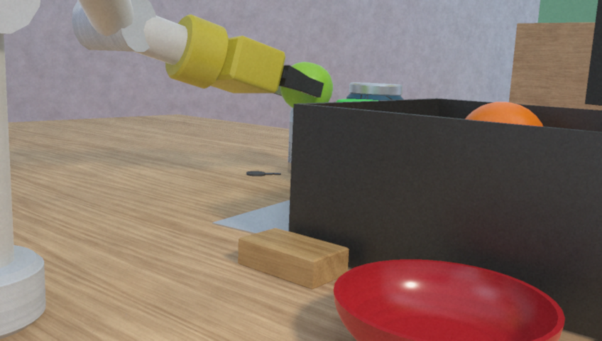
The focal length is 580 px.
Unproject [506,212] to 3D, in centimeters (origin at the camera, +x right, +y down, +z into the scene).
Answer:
(12.9, 2.6, 36.4)

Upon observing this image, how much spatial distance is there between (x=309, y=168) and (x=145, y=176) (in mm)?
369

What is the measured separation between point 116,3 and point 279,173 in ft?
1.182

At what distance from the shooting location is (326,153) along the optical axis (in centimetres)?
44.6

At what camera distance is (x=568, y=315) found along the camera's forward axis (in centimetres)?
34.8

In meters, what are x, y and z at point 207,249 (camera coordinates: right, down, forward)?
(-0.077, 0.065, 0.476)

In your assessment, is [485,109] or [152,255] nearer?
[152,255]

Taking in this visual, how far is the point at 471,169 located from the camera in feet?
1.232

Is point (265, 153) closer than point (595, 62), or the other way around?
point (595, 62)

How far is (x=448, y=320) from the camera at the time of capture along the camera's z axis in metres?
0.349

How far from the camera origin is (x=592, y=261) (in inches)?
13.24

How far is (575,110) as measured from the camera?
0.568 m

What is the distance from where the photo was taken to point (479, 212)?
1.231ft

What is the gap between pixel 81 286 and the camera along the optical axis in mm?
389

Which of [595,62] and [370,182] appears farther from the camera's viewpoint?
[595,62]

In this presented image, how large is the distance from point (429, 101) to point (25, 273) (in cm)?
44.9

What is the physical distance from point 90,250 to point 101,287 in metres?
0.082
